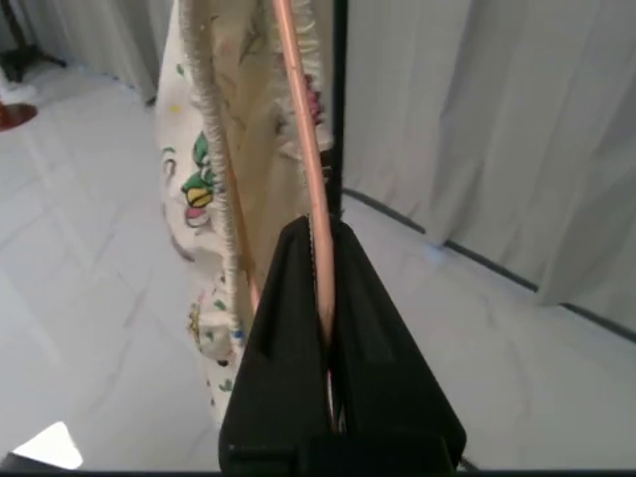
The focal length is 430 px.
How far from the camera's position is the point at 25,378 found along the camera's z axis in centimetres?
117.4

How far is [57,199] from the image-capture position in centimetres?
184.6

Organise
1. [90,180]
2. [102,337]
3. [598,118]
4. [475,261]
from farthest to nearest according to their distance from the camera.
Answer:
[90,180], [475,261], [102,337], [598,118]

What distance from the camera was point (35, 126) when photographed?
93.72 inches

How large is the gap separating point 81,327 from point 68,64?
274.8 centimetres

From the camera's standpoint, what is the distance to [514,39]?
44.84 inches

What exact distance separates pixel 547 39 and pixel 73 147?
217.3 cm

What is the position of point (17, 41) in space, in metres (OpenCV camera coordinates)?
(-2.372, -1.560, 3.118)

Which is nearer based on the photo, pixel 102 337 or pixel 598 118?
pixel 598 118

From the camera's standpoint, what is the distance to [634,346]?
1.27m

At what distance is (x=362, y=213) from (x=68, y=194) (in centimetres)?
134.5

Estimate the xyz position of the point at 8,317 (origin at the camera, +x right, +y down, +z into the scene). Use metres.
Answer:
(-1.050, 0.269, 1.339)

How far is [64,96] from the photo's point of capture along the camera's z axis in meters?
2.69

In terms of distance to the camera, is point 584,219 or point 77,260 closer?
point 584,219

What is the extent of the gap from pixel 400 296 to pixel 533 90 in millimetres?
695

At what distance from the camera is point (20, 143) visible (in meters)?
2.23

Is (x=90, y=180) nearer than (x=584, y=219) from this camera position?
No

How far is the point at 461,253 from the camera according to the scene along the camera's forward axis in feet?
5.10

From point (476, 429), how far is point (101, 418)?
3.207 ft

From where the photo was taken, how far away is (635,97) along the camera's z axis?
102.9 centimetres

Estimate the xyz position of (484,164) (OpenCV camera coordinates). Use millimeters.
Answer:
(517, -231, 1395)

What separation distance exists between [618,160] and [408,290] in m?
0.66

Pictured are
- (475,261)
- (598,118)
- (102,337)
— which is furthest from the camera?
(475,261)
